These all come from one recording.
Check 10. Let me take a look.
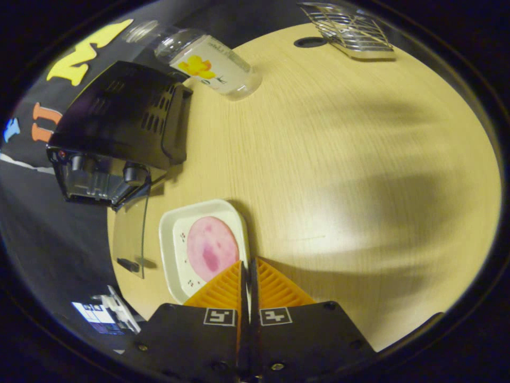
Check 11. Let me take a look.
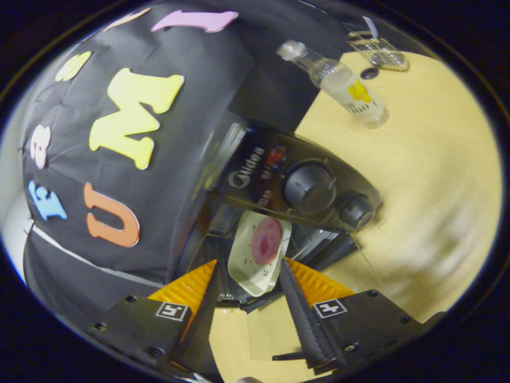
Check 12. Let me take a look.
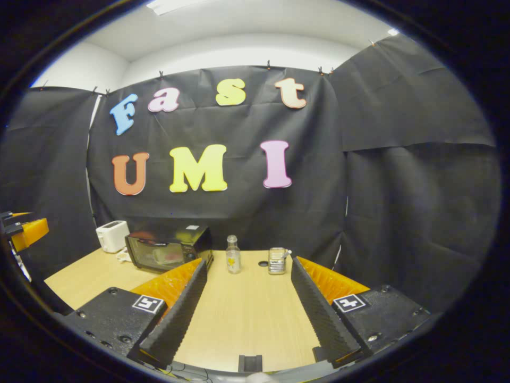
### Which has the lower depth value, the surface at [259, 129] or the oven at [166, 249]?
For the surface at [259, 129] versus the oven at [166, 249], closer to the camera is the oven at [166, 249].

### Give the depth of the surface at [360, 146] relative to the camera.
The surface at [360, 146] has a depth from the camera of 740 mm.

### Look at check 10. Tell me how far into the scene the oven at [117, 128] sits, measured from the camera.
Seen from the camera, the oven at [117, 128] lies at a depth of 137 mm.

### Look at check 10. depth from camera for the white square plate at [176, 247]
The distance between the camera and the white square plate at [176, 247] comes out to 196 mm.

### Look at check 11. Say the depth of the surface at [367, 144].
The distance between the lens and the surface at [367, 144] is 214 mm.

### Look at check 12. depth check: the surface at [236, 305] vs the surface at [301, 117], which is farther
Checking the surface at [236, 305] against the surface at [301, 117], the farther from the camera turns out to be the surface at [301, 117].

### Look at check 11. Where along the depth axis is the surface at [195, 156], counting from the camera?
The surface at [195, 156] sits 495 mm from the camera.

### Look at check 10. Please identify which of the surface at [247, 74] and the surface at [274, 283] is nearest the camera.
Between the surface at [247, 74] and the surface at [274, 283], the one more in the foreground is the surface at [274, 283].

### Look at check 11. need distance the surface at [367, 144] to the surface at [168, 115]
In the real scene, the surface at [367, 144] and the surface at [168, 115] are separated by 518 mm, point to point.

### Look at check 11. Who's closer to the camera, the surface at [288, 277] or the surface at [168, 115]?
Of the surface at [288, 277] and the surface at [168, 115], the camera is closer to the surface at [288, 277].

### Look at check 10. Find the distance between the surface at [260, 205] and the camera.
Looking through the camera, the surface at [260, 205] is about 145 mm away.

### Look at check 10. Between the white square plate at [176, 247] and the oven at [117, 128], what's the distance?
The distance separating the white square plate at [176, 247] and the oven at [117, 128] is roughly 189 mm.

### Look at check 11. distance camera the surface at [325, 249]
The surface at [325, 249] is at a depth of 200 mm.

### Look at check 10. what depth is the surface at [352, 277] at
The distance between the lens and the surface at [352, 277] is 93 mm.

